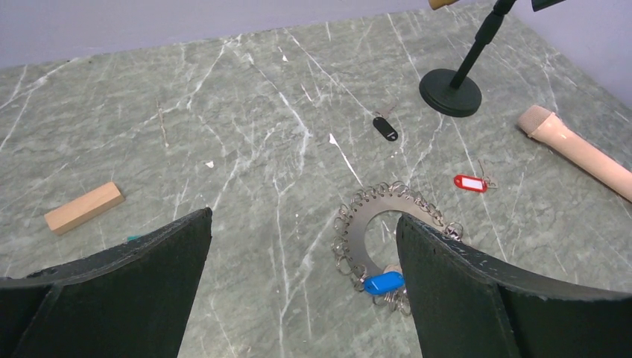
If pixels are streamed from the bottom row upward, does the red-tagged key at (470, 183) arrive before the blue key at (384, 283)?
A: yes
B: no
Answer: B
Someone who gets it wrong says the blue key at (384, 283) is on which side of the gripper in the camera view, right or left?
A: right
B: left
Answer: B
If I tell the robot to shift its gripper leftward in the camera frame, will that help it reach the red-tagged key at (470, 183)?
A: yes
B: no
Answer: B
